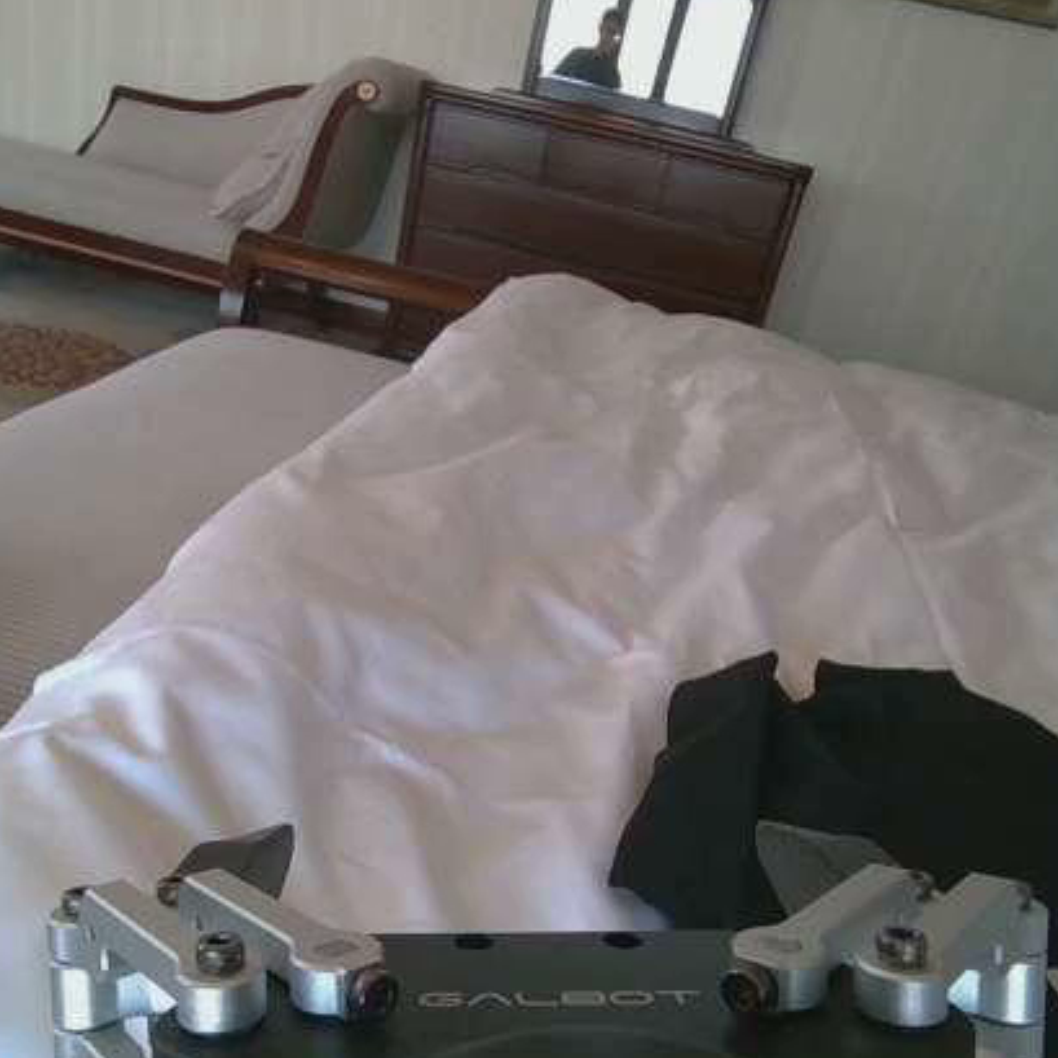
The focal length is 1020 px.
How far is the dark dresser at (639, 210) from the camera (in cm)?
299.3
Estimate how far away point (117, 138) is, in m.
3.503
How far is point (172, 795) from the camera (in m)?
0.371
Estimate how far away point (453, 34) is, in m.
3.292
